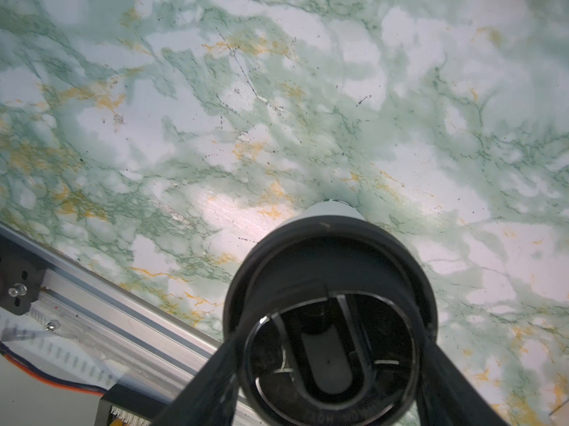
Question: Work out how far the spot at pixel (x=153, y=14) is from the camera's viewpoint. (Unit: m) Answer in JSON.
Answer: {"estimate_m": 0.223}

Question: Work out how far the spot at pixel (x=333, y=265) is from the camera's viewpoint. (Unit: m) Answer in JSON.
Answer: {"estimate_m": 0.080}

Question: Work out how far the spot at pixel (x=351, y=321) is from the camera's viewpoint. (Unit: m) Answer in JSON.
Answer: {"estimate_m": 0.076}

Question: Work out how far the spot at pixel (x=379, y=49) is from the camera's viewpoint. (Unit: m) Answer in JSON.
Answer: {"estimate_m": 0.183}

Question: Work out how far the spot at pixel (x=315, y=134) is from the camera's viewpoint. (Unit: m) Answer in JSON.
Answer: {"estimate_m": 0.211}

